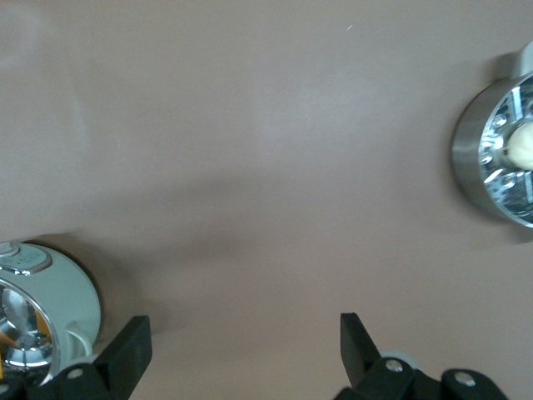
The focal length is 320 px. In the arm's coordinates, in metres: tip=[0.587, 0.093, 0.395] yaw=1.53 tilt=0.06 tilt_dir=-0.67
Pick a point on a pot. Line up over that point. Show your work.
Pot: at (42, 308)
Where the gripper would land: (268, 198)
Error right in the image ≈ -0.316 m
Error up in the image ≈ -0.132 m
Image right, in the arm's axes = (cos(yaw), sin(yaw)) = (cos(1.53), sin(1.53)) = (0.041, 0.999)
Image up, in the arm's axes = (-sin(yaw), cos(yaw)) = (-0.999, 0.041)
Move = error right * image right + error up * image up = -0.316 * (0.041, 0.999) + (-0.132) * (-0.999, 0.041) = (0.119, -0.321) m
Target = tip + move = (0.587, 0.093) + (0.119, -0.321) = (0.706, -0.228) m
Distance to move = sqrt(0.119^2 + (-0.321)^2) = 0.342 m
Already lined up (within 0.02 m)? 0.342 >= 0.02, so no
